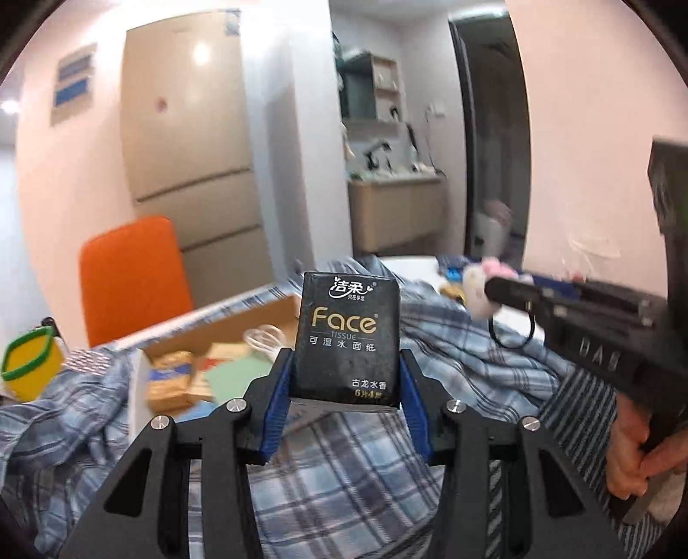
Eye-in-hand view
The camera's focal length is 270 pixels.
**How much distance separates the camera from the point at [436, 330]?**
approximately 30.7 cm

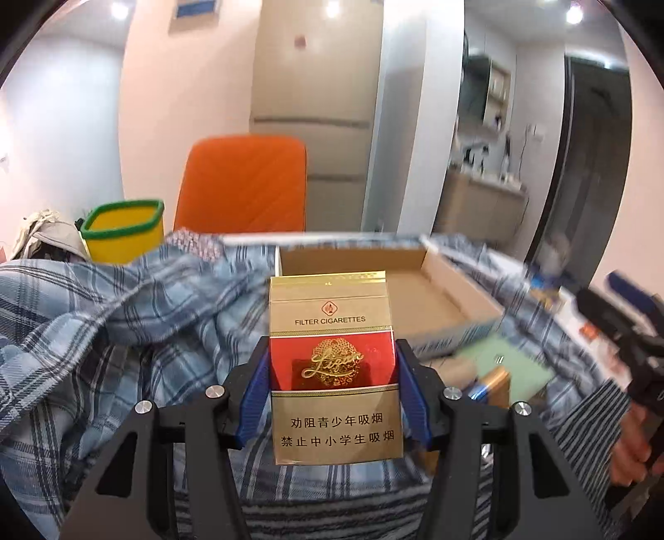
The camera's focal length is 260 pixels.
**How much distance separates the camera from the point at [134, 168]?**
approximately 116.0 cm

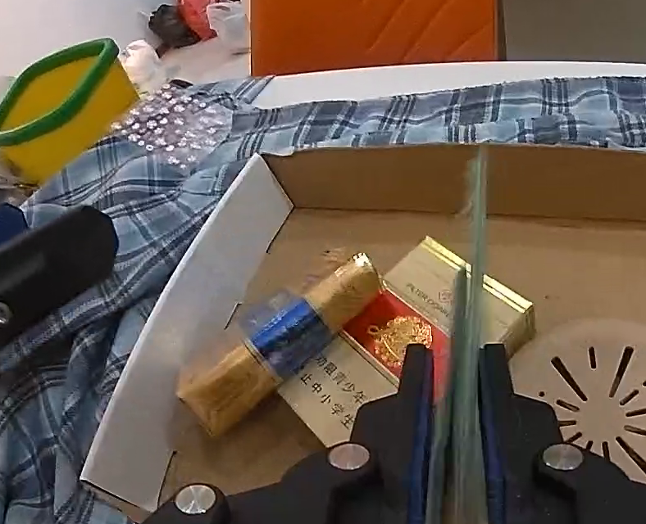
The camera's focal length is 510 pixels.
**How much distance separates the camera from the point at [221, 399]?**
approximately 17.2 cm

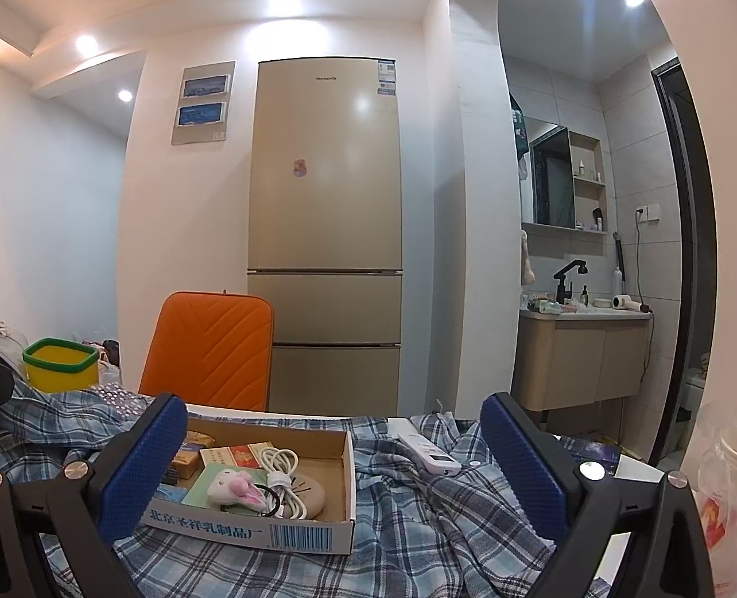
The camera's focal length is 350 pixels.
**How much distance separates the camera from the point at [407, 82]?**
approximately 163.5 cm

